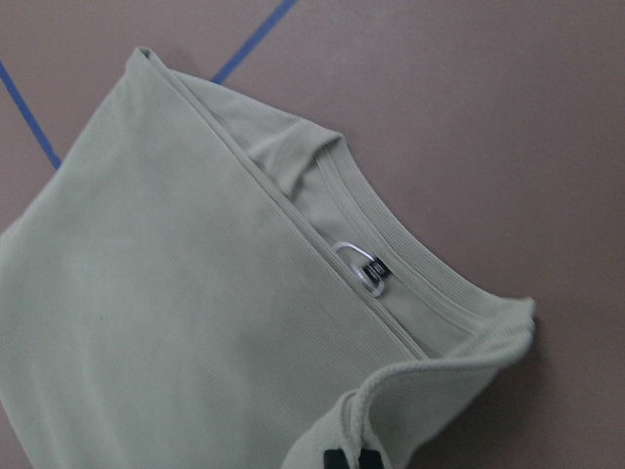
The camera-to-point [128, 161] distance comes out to 0.38 meters.
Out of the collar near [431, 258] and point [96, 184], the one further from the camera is point [96, 184].
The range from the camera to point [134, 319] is 0.36 meters.
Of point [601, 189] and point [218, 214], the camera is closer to point [601, 189].
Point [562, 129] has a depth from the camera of 0.27 meters.
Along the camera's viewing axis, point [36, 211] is 0.42 meters out.
